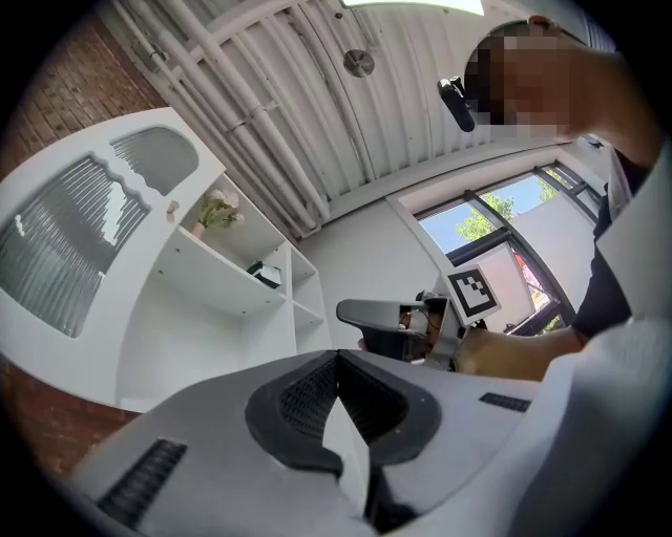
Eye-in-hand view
point column 453, row 176 depth estimate (centimeters) ... 139.1
proximity winner point column 243, row 147 vs point column 202, row 246 ... point column 202, row 246
point column 230, row 345 z distance from camera (centimeters) ... 47.6
point column 421, row 245 observed depth (centimeters) ... 116.0
distance camera to point column 393, row 125 (centimeters) ... 119.2
distance camera to point column 234, row 299 (centimeters) ... 47.6
